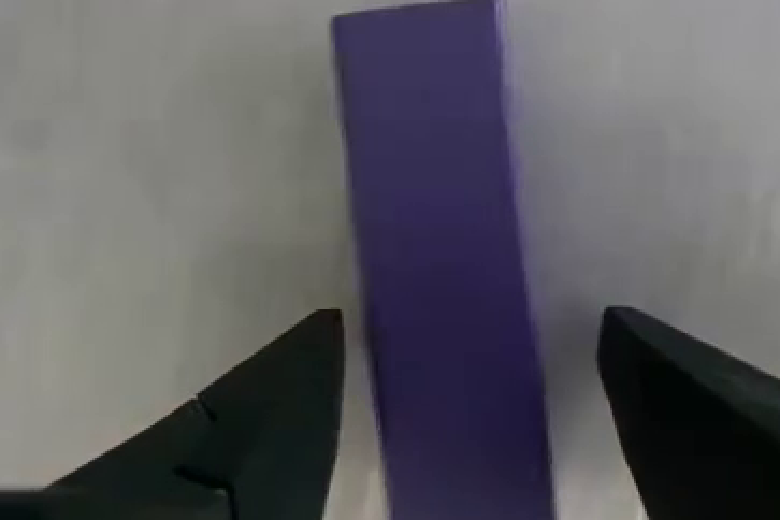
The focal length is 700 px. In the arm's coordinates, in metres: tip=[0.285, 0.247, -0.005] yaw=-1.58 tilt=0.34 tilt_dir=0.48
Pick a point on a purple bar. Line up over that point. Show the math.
Purple bar: at (441, 254)
Spot straight below the gripper: (493, 342)
Error right in the picture: about -0.006 m
Error up in the picture: about 0.016 m
Picture right, in the arm's axes = (cos(yaw), sin(yaw)) = (cos(-1.58), sin(-1.58)) = (-0.009, -1.000)
Picture up, in the arm's axes = (-sin(yaw), cos(yaw)) = (1.000, -0.009)
Move = error right * picture right + error up * picture up = -0.006 * (-0.009, -1.000) + 0.016 * (1.000, -0.009) = (0.016, 0.006) m
New position = tip + move = (0.285, 0.247) + (0.016, 0.006) = (0.301, 0.253) m
Distance to move = sqrt(0.016^2 + 0.006^2) = 0.017 m
Lined up to begin with (within 0.02 m)? 0.017 < 0.02, so yes
